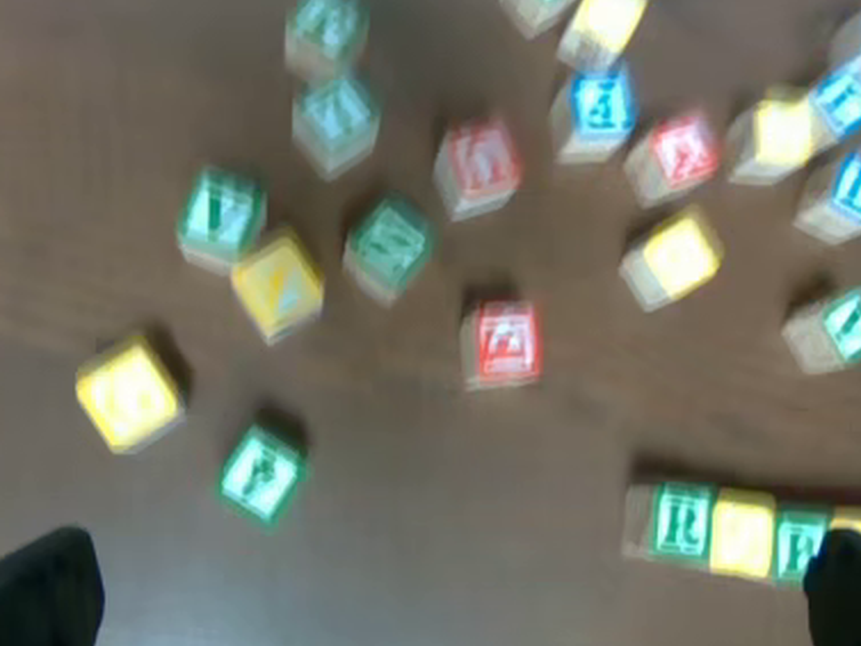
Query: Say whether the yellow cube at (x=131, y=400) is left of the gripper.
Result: yes
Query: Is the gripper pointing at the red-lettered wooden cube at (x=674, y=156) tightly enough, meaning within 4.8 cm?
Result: no
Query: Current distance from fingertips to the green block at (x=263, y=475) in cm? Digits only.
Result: 22.5
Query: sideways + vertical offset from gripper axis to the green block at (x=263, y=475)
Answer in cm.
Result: left by 7.6, down by 12.3
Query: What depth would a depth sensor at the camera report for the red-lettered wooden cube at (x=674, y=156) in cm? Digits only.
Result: 37.3
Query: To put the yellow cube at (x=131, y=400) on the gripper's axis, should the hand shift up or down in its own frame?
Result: down
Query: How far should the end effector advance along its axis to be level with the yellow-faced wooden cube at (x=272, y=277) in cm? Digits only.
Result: 22.3
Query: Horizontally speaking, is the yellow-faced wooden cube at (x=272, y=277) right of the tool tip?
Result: no
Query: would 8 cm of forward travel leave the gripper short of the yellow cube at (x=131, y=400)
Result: yes
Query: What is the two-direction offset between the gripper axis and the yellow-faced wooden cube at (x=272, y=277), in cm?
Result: left by 7.6, down by 5.7
